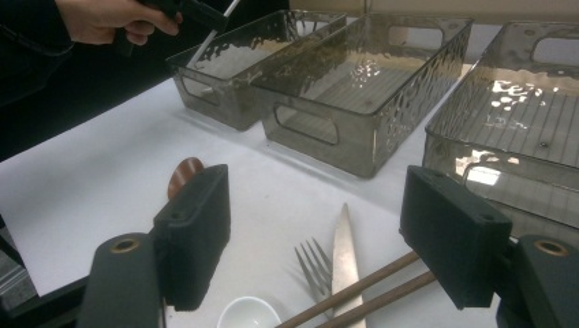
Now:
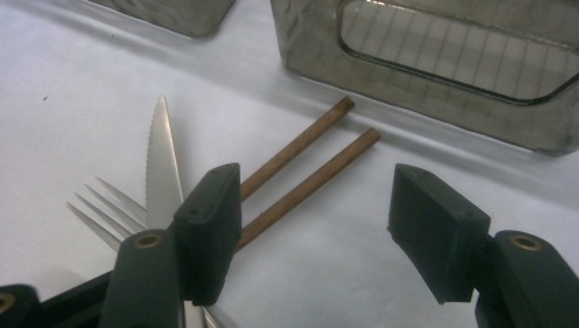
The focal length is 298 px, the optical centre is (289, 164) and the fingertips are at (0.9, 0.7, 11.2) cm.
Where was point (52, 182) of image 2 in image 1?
[267, 242]
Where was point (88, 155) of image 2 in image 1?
[289, 230]
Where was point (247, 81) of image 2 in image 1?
[394, 205]
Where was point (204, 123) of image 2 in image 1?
[365, 225]
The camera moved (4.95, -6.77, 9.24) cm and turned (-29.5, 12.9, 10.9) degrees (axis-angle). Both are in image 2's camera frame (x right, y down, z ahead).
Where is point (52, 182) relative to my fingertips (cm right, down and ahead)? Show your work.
In image 1: (267, 242)
Lens distortion: small
Corrected for the turn = (267, 242) rotated by (29.5, -12.9, -10.9) degrees = (197, 95)
Shift in x = 197 - 52 = 145 px
Pixels from centre = 197 - 289 = -92 px
Depth = (focal length * move right - pixels from centre * move ahead) / shift = (298 * 4.95 - (-92) * 9.24) / 145 = (1475.1 - (-850.08)) / 145 = 2325.18 / 145 = 16.0 cm
Right of the camera = (x - centre x) * depth / focal length = (52 - 289) * 16.0 / 298 = -12.7 cm
Down from the camera = (y - centre y) * depth / focal length = (182 - 164) * 16.0 / 298 = 1.0 cm
From the fingertips = (right, down, depth) - fingertips = (-12.7, 1.0, 16.0) - (0.9, 0.7, 11.2) = (-13.6, 0.3, 4.8) cm
Would the fingertips close on that exact spot? no
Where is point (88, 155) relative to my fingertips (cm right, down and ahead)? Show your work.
In image 1: (289, 230)
Lens distortion: small
Corrected for the turn = (289, 230) rotated by (29.5, -12.9, -10.9) degrees = (217, 78)
Shift in x = 217 - 88 = 129 px
Pixels from centre = 217 - 289 = -72 px
Depth = (focal length * move right - pixels from centre * move ahead) / shift = (298 * 4.95 - (-72) * 9.24) / 129 = (1475.1 - (-665.28)) / 129 = 2140.38 / 129 = 16.6 cm
Right of the camera = (x - centre x) * depth / focal length = (88 - 289) * 16.6 / 298 = -11.2 cm
Down from the camera = (y - centre y) * depth / focal length = (155 - 164) * 16.6 / 298 = -0.5 cm
From the fingertips = (right, down, depth) - fingertips = (-11.2, -0.5, 16.6) - (0.9, 0.7, 11.2) = (-12.1, -1.2, 5.4) cm
Would the fingertips close on that exact spot? no
